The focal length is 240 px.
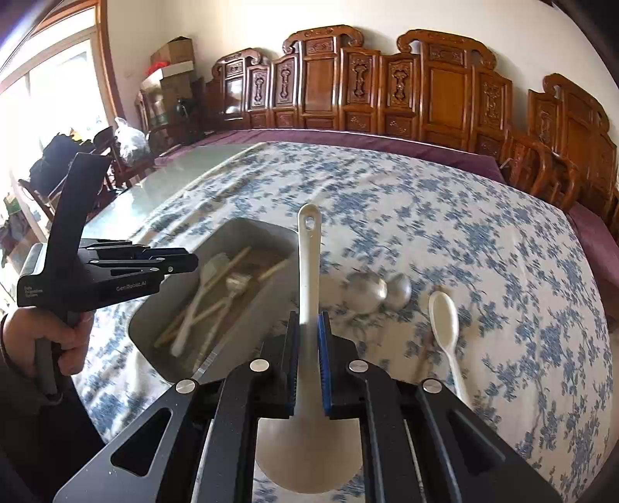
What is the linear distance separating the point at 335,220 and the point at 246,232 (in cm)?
13.9

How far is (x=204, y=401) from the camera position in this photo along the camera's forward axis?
65mm

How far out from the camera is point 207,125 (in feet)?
5.399

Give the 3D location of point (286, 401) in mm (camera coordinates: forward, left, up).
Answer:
(67, 7, -45)

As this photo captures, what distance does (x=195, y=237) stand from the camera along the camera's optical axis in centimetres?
38.2

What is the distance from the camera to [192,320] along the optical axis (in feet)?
0.830

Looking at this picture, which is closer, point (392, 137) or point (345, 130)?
point (392, 137)

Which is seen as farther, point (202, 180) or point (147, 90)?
point (147, 90)

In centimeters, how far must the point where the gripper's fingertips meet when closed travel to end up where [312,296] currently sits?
1.7

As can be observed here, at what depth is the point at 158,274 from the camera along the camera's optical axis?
5.91 inches

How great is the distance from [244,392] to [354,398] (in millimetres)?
35

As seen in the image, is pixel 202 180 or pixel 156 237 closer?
pixel 156 237

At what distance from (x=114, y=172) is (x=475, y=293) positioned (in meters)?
1.863

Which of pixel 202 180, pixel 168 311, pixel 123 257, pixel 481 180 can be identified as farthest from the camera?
pixel 202 180

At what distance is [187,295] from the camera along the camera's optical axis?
0.274 meters

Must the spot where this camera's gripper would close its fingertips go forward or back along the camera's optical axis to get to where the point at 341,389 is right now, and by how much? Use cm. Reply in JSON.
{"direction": "back", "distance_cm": 5.8}

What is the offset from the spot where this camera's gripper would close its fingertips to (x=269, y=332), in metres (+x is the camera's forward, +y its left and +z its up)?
(0.113, 0.042, -0.039)

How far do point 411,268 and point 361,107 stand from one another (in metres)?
1.149

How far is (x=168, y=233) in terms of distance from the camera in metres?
0.400

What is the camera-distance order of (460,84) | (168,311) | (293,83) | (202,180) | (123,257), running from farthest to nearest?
(293,83) > (460,84) > (202,180) > (168,311) > (123,257)

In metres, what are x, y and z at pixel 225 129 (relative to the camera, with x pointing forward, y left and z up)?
(1.588, 0.651, 1.036)

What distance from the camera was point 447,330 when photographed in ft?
0.693

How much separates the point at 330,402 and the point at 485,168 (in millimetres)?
1091

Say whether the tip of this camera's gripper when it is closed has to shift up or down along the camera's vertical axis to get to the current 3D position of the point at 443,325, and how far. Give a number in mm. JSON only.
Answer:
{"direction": "down", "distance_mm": 31}

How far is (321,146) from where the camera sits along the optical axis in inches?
25.40

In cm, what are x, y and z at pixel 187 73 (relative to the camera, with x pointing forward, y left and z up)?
(132.4, 100.9, 156.6)

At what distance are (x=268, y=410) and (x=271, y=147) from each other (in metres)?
0.746
